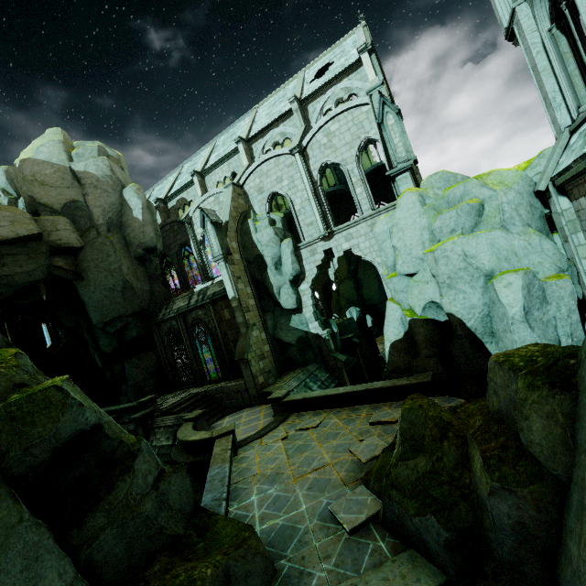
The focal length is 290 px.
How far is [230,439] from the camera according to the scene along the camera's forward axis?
11.9m

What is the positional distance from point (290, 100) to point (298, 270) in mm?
13622

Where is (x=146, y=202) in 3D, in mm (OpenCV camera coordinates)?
(-11967, -7344, 23859)

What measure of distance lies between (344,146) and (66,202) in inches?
823

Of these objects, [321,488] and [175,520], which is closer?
[175,520]

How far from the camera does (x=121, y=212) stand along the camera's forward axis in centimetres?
2361

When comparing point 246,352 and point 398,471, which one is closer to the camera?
point 398,471

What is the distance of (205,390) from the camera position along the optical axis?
19891 millimetres

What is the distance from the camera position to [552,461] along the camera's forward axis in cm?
348

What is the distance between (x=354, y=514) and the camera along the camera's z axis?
6535 mm

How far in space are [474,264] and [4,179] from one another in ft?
132

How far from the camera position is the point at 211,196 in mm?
24750

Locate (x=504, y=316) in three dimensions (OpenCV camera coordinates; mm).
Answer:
(6618, 732, 9188)

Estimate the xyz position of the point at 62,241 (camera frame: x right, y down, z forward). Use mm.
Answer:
(-16259, -3653, 20688)

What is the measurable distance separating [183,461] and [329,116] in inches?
842

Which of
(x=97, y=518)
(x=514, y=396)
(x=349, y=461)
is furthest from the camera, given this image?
(x=349, y=461)

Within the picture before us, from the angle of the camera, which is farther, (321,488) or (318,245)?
(318,245)

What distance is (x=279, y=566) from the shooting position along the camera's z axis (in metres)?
6.00

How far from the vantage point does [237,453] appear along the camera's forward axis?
39.6 ft

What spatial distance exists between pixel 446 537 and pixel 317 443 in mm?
6563

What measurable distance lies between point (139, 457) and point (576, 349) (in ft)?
26.0

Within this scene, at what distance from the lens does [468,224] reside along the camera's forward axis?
10406 millimetres

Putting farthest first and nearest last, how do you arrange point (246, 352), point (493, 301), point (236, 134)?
point (236, 134)
point (246, 352)
point (493, 301)
